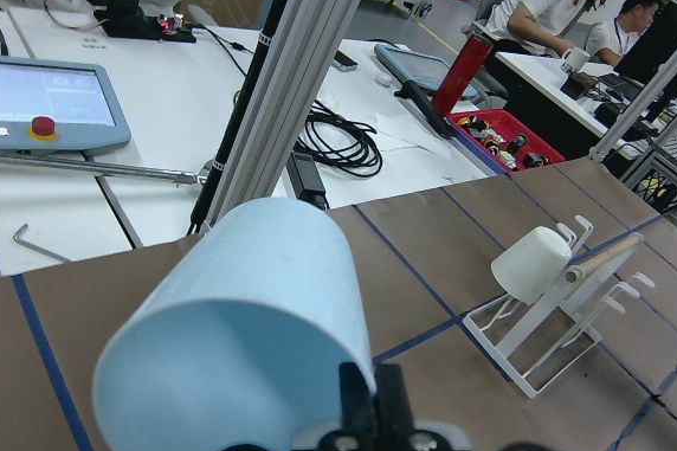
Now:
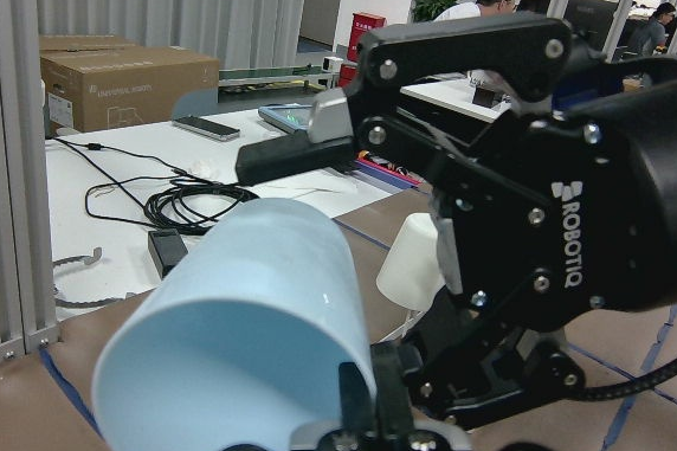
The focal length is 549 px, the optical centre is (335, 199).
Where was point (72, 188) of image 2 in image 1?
[222, 87]
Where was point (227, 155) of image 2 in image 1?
[346, 89]
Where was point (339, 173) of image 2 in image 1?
[436, 134]
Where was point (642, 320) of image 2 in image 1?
[668, 349]
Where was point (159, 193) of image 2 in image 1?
hidden
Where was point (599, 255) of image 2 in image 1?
moved
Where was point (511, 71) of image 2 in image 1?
moved
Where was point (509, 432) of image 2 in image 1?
[556, 406]
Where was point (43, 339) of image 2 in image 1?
hidden
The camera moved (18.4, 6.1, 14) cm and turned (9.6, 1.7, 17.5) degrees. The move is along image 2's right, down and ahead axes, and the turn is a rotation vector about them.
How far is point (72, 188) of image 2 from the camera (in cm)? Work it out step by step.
In image 1: (222, 87)
Lens distortion: small
With the camera's turn undone = (222, 87) rotated by (-9.6, -1.7, -17.5) degrees = (192, 220)
Disparity in x = 192 - 72 = 120 px
Pixels from centre = 192 - 335 = -143 px
Depth = (focal length * move right - pixels from centre * move ahead) / disparity = (549 * 18.4 - (-143) * 14) / 120 = (10101.6 - (-2002)) / 120 = 12103.6 / 120 = 100.9 cm
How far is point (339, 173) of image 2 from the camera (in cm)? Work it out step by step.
In image 1: (436, 134)
Lens distortion: small
With the camera's turn undone = (436, 134) rotated by (-9.6, -1.7, -17.5) degrees = (409, 200)
Disparity in x = 409 - 339 = 70 px
Pixels from centre = 409 - 335 = 74 px
Depth = (focal length * move right - pixels from centre * move ahead) / disparity = (549 * 18.4 - 74 * 14) / 70 = (10101.6 - 1036) / 70 = 9065.6 / 70 = 129.5 cm
